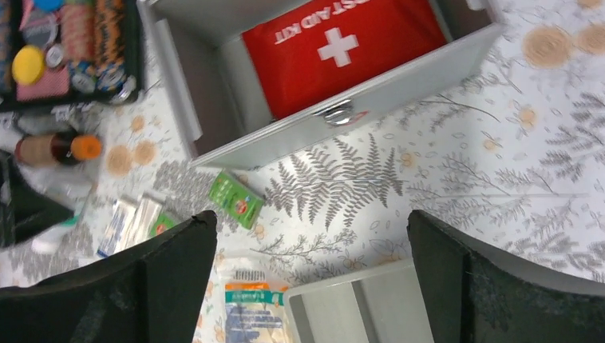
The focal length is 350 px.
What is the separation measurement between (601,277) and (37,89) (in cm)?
67.2

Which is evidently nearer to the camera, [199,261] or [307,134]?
[199,261]

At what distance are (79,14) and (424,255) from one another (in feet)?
1.597

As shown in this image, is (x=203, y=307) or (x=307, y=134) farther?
(x=203, y=307)

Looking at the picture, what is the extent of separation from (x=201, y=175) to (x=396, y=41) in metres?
0.261

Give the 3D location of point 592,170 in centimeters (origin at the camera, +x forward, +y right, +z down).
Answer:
(29.9, 26.1, -0.1)

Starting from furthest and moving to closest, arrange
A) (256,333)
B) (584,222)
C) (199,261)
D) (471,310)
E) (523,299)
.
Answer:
1. (256,333)
2. (584,222)
3. (199,261)
4. (471,310)
5. (523,299)

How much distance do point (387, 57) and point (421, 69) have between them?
91 mm

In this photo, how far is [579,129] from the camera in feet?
0.995

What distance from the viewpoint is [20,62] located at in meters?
0.471

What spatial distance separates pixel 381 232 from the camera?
35.2 cm

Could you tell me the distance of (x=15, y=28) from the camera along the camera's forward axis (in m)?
0.485

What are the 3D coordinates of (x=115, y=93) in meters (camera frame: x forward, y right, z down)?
(0.412, -0.220, -0.091)

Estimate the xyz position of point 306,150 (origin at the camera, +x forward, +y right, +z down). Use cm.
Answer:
(37.8, 0.4, -2.3)

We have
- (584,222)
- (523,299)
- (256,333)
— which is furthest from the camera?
(256,333)

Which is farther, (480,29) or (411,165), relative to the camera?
(411,165)

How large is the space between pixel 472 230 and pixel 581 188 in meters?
0.101

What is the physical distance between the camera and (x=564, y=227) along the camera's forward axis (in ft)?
0.997

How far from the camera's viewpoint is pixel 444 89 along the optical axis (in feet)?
1.104

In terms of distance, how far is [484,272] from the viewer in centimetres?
8.1

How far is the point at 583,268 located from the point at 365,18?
30.3cm

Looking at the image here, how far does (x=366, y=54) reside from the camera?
0.330 m

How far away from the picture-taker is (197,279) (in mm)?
125
